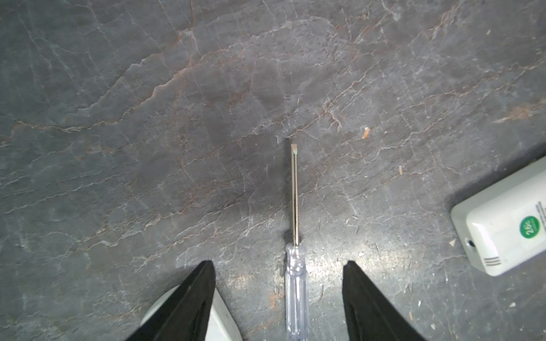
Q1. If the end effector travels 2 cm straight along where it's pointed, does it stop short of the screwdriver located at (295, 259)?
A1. yes

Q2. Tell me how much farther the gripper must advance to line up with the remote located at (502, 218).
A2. 45 mm

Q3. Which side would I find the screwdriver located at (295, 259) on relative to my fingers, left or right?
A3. right

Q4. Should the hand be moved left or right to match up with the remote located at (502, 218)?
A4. right

